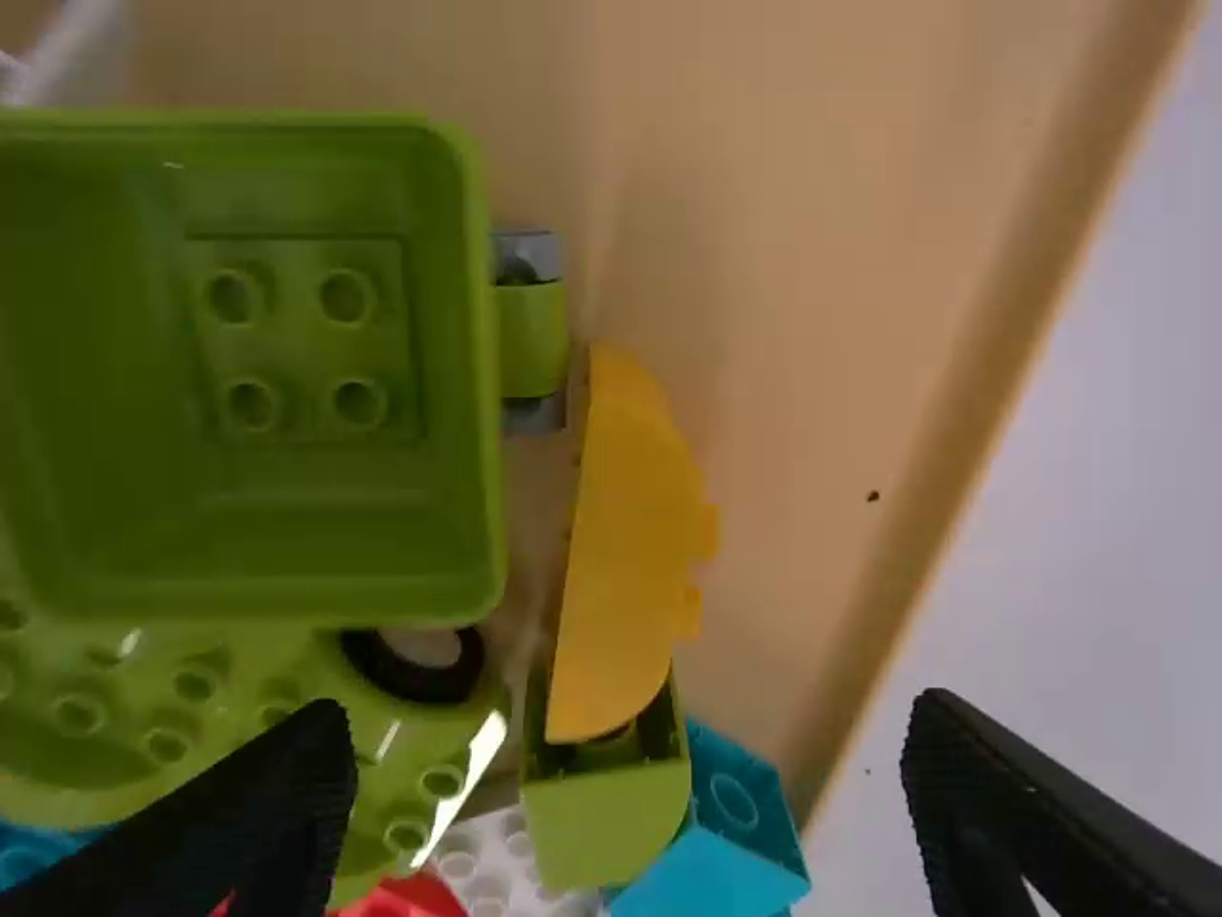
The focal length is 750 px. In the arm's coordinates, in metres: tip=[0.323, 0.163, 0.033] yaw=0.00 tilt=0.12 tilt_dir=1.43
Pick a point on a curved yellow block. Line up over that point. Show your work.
Curved yellow block: pixel (642, 524)
Spot straight below the gripper: (627, 613)
Error right in the image ~ 0.002 m
Error up in the image ~ 0.017 m
Image right, in the arm's axes = (cos(yaw), sin(yaw)) = (cos(0.00), sin(0.00)) = (1.000, 0.000)
Image up, in the arm's axes = (-sin(yaw), cos(yaw)) = (0.000, 1.000)
Move = error right * image right + error up * image up = 0.002 * (1.000, 0.000) + 0.017 * (0.000, 1.000) = (0.002, 0.017) m
New position = tip + move = (0.323, 0.163) + (0.002, 0.017) = (0.325, 0.180) m
Distance to move = sqrt(0.002**2 + 0.017**2) = 0.017 m
Lined up already (within 0.02 m)? 0.017 < 0.02, so yes
